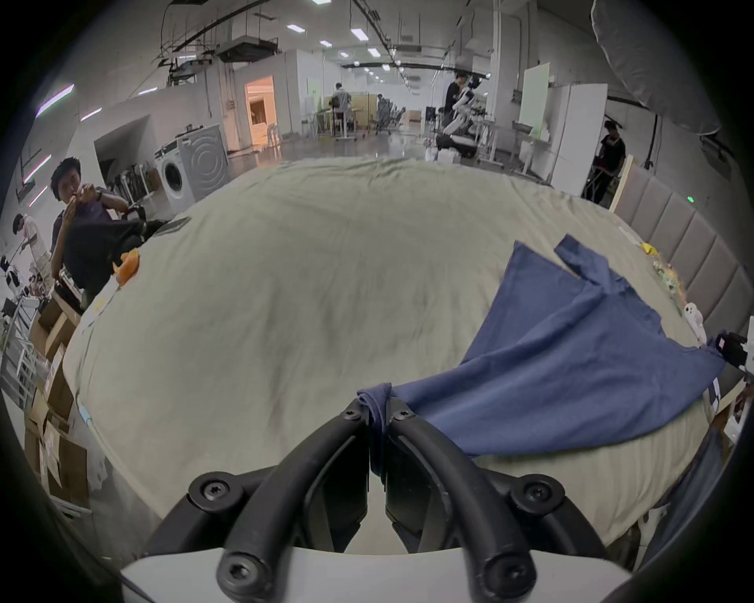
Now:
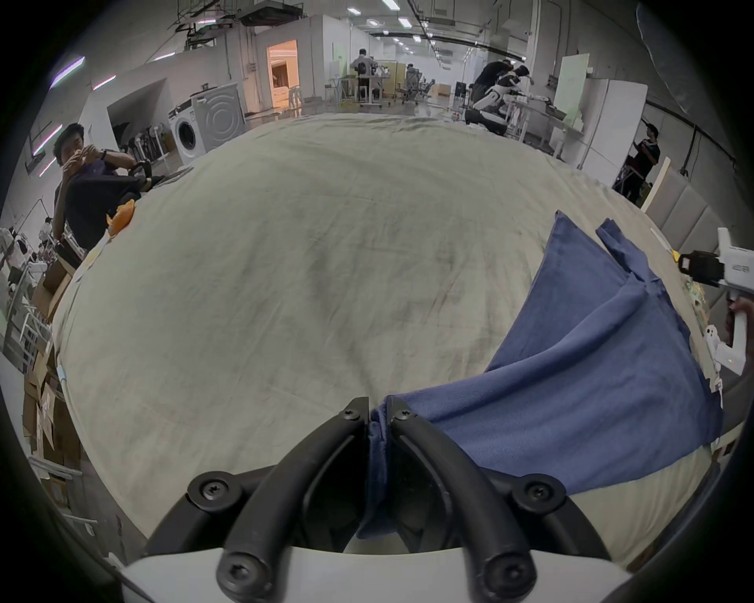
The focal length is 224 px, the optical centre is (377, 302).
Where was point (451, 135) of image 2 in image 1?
[422, 176]
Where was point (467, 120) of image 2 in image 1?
[438, 146]
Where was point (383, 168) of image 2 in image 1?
[366, 222]
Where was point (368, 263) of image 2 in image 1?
[363, 311]
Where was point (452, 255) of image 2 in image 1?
[425, 297]
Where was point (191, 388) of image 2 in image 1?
[239, 414]
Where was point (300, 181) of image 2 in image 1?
[298, 239]
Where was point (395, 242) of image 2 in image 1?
[381, 292]
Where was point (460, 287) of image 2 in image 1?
[432, 321]
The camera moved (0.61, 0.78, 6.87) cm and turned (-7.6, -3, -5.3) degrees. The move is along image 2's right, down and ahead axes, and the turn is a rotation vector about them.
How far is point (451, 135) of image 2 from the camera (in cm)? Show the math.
Match in image 1: (422, 176)
Lens distortion: too large to triangulate
Depth ~ 49.3 cm
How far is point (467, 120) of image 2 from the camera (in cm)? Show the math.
Match in image 1: (438, 146)
Lens distortion: too large to triangulate
Depth ~ 260.4 cm
